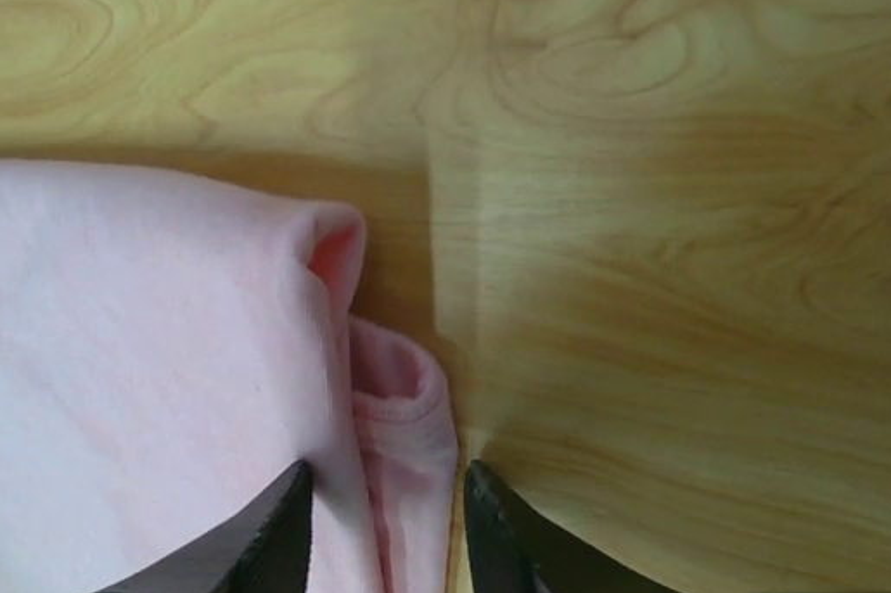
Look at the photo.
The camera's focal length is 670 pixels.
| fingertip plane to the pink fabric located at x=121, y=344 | 3 centimeters |
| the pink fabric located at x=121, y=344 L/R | Left |
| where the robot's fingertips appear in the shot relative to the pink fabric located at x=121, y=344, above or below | Below |
